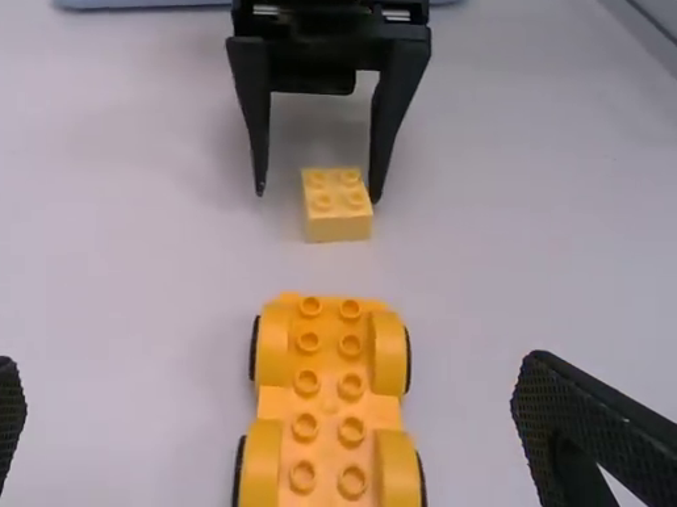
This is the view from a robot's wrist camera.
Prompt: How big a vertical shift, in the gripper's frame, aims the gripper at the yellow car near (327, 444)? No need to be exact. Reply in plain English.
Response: Moving 8 centimeters down aligns it.

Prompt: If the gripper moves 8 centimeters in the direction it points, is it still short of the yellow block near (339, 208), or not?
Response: yes

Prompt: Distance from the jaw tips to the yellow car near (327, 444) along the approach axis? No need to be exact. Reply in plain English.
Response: It's 5 centimeters.

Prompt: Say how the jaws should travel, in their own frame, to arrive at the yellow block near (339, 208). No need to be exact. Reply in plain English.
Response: Move the gripper 4 centimeters right, 5 centimeters down and 16 centimeters forward.

